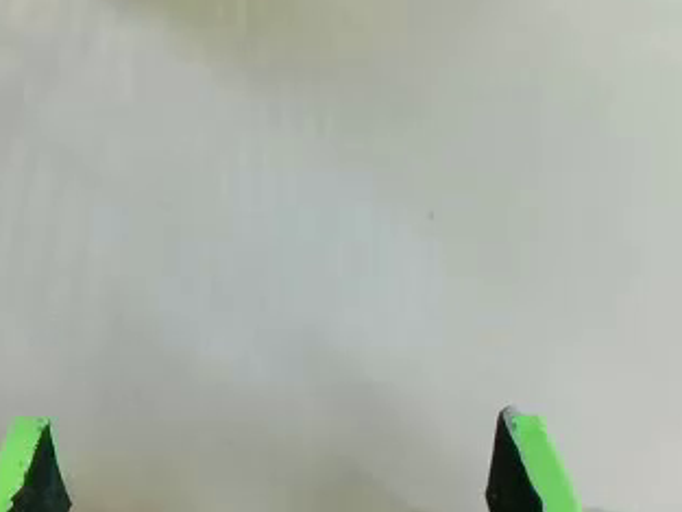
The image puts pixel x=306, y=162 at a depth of 26 cm.
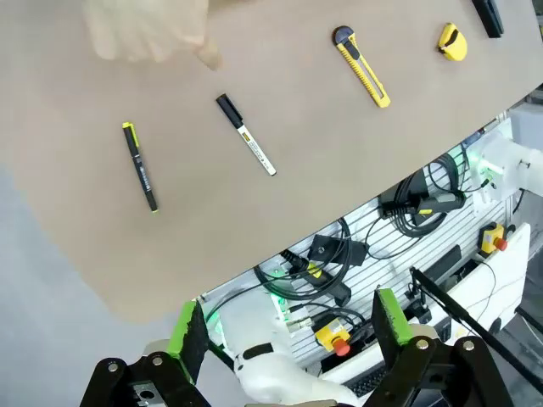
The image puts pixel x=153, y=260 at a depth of 46 cm.
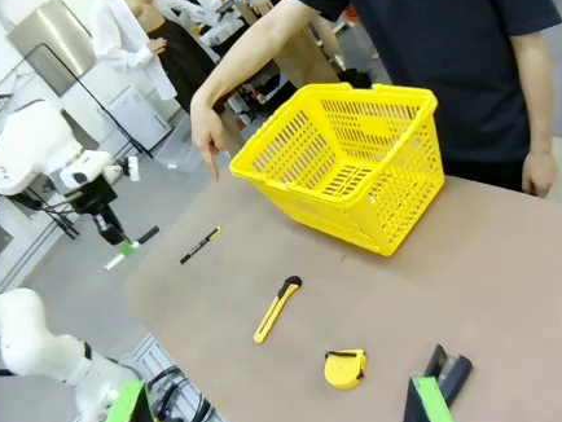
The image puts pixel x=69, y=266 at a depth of 371 cm.
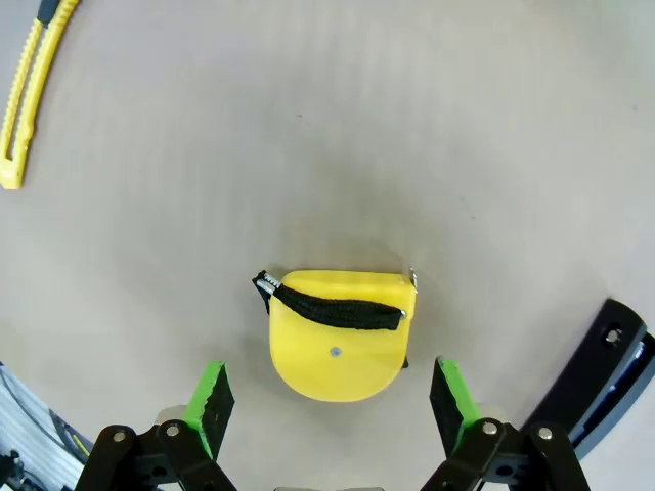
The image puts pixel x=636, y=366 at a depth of 15 cm.
